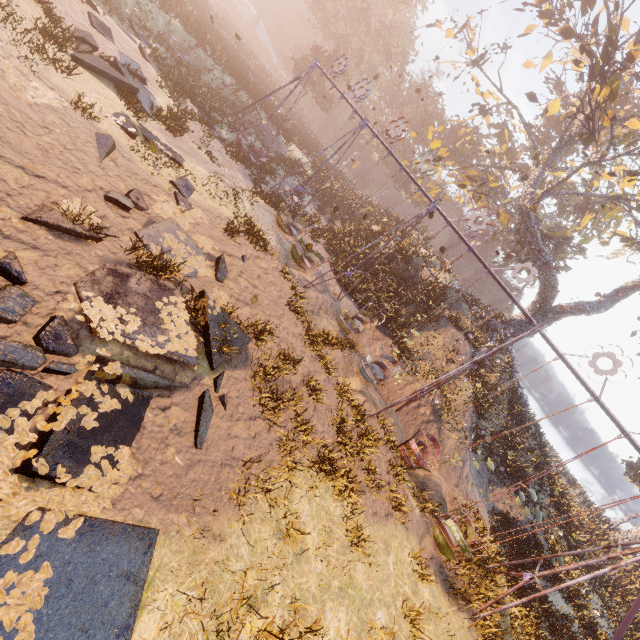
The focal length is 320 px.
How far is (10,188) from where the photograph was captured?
19.2 ft

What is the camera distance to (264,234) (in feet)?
44.0

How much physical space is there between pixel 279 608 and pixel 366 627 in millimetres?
2281

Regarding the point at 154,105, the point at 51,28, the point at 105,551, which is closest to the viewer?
the point at 105,551

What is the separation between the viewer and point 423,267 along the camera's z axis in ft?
68.2

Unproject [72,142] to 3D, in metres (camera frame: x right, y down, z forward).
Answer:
(-6.12, -4.39, 7.91)

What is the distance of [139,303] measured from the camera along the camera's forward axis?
639 centimetres

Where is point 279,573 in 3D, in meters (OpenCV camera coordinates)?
(-0.68, 4.25, 5.36)

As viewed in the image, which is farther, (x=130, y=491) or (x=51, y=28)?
(x=51, y=28)

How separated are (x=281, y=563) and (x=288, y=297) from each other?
8.28 m

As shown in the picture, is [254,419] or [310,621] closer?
[310,621]

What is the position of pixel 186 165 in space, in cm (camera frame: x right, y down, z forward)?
(-503, -582, 1206)

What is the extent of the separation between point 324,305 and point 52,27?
1317 centimetres

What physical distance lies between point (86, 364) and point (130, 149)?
7767 mm

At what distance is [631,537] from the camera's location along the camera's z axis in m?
31.9

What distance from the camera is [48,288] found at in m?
5.32

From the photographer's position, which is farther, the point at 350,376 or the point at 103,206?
the point at 350,376

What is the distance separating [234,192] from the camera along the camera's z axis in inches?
557

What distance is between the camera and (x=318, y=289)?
15.8 m

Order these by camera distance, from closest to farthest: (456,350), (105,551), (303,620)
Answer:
(105,551)
(303,620)
(456,350)

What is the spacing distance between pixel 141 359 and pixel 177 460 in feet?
6.29

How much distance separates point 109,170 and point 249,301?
195 inches

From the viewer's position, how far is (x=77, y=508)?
396 centimetres
